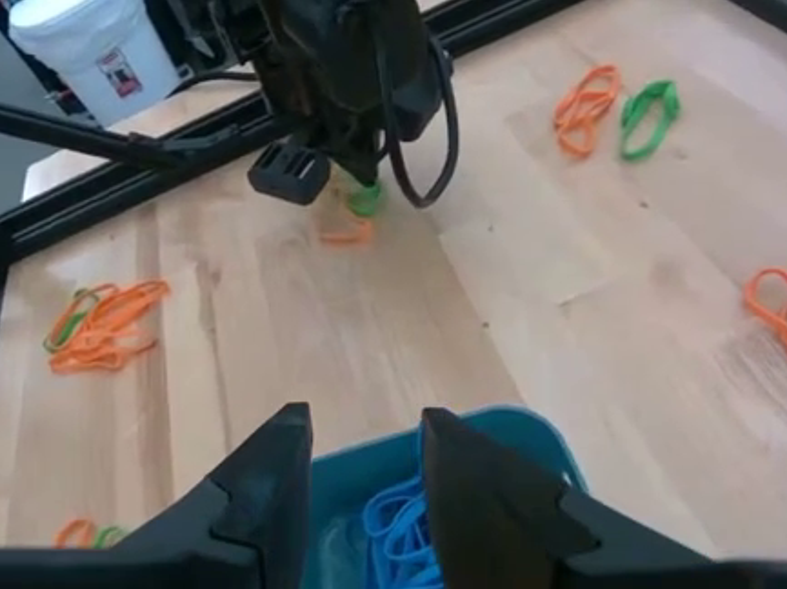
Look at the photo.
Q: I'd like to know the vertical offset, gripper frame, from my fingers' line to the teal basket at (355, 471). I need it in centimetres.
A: down: 12.8cm
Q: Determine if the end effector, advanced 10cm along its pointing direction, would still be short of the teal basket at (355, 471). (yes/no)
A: yes
